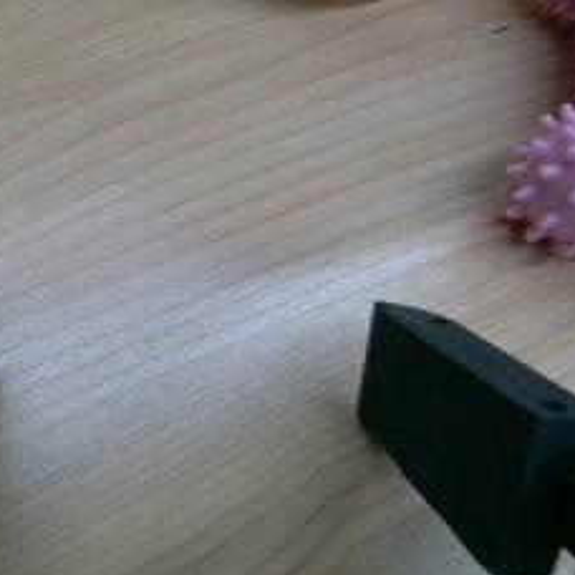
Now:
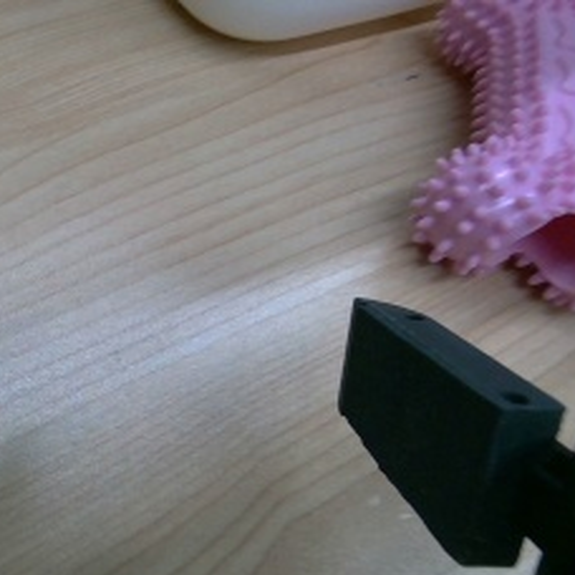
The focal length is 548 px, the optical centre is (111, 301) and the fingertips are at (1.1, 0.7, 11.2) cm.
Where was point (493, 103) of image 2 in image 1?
out of view
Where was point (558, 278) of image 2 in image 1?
out of view
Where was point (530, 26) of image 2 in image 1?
out of view
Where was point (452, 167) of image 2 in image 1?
[564, 125]
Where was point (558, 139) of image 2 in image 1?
out of view
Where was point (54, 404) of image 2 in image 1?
[77, 396]
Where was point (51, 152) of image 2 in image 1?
[83, 113]
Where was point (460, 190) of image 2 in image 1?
[574, 152]
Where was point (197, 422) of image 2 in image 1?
[244, 421]
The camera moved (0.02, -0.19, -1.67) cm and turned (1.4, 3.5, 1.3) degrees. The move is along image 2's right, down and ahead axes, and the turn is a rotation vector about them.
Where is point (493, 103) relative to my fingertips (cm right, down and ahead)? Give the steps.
Match in image 1: out of view, so can't triangulate
Estimated depth ≈ 15.0 cm
Right of the camera ≈ 10.6 cm
Down from the camera ≈ -5.5 cm
Offset = (right, down, depth) - fingertips = (10.6, -5.5, 15.0) - (1.1, 0.7, 11.2) = (9.5, -6.2, 3.8) cm
Between the fingers? no
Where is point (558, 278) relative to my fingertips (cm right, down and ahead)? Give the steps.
Match in image 1: out of view, so can't triangulate
Estimated depth ≈ 13.0 cm
Right of the camera ≈ 10.8 cm
Down from the camera ≈ -0.6 cm
Offset = (right, down, depth) - fingertips = (10.8, -0.6, 13.0) - (1.1, 0.7, 11.2) = (9.7, -1.3, 1.8) cm
Between the fingers? no
